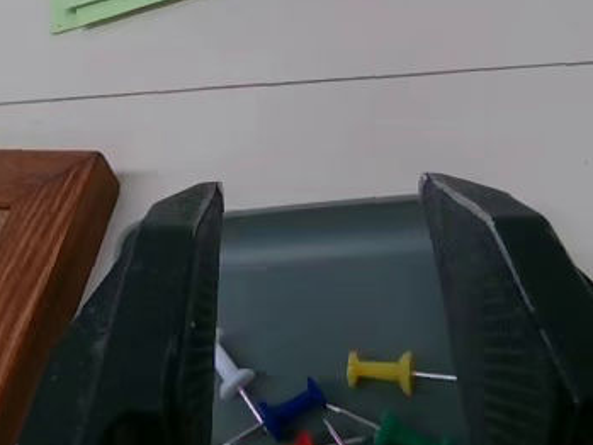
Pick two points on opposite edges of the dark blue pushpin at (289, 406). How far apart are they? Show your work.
True size ≈ 1.3 cm
Edge pixels: (264, 425), (317, 386)
Size in the image = √((317 − 264)² + (425 − 386)²) = 66 px
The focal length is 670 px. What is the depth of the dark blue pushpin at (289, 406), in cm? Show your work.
Distance = focal length × true size / size in the image = 670 × 1.3 / 66 = 13.2 cm
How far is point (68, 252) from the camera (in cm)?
15.8
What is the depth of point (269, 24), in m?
0.223
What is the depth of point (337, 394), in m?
0.133
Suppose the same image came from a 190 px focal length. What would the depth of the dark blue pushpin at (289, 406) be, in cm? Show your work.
Distance = focal length × true size / size in the image = 190 × 1.3 / 66 = 3.7 cm
